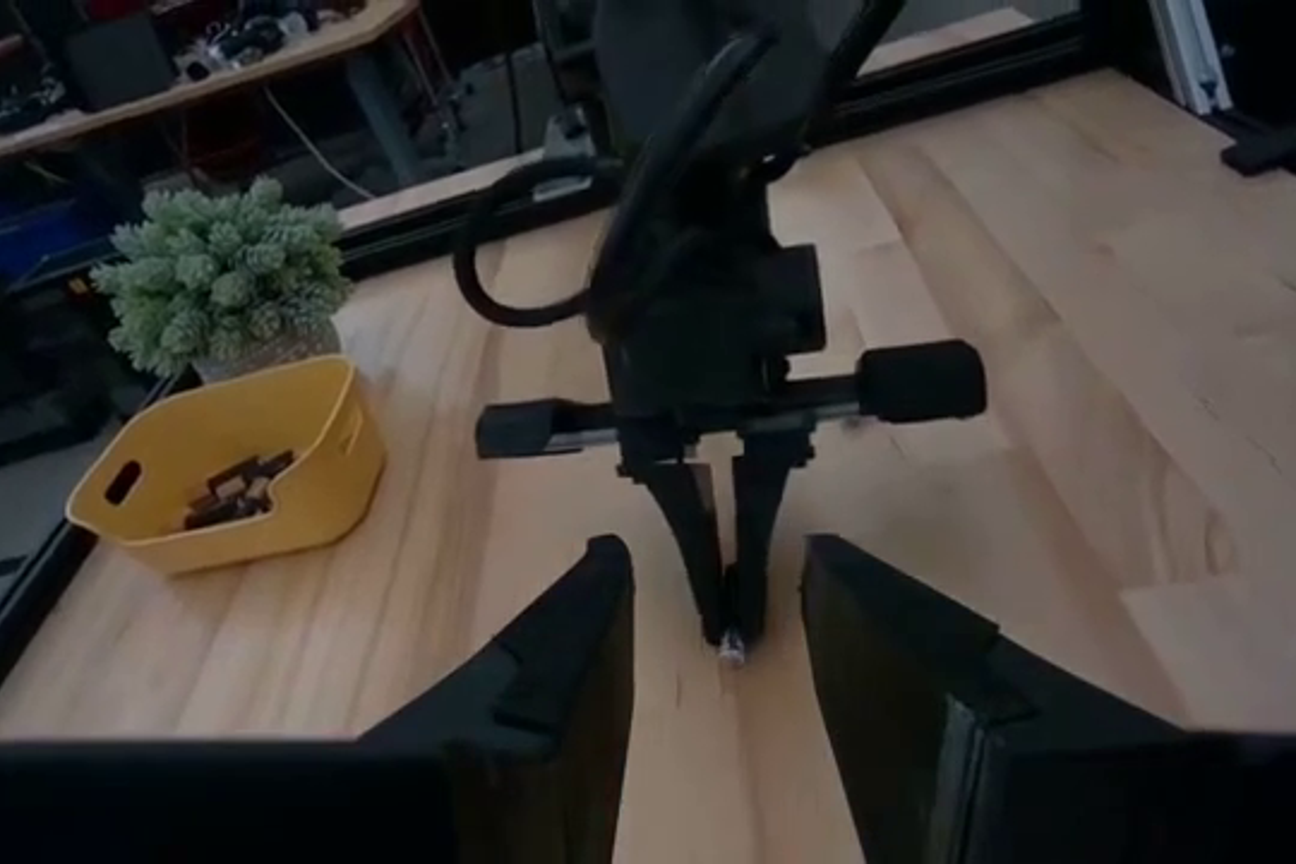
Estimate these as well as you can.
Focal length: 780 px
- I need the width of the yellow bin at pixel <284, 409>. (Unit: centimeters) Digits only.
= 16.2
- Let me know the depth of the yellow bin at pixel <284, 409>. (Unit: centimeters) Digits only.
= 45.9
